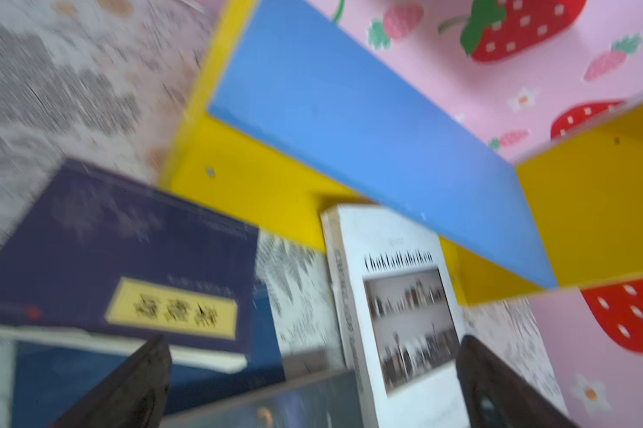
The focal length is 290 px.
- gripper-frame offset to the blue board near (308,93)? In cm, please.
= left: 0.3, up: 4.0, forward: 19.8
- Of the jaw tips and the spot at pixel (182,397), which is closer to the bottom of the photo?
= the spot at pixel (182,397)
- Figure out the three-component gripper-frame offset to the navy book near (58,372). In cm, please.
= left: 17.3, down: 10.8, forward: 6.4
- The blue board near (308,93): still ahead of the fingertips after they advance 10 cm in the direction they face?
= yes
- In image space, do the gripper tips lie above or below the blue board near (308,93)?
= below
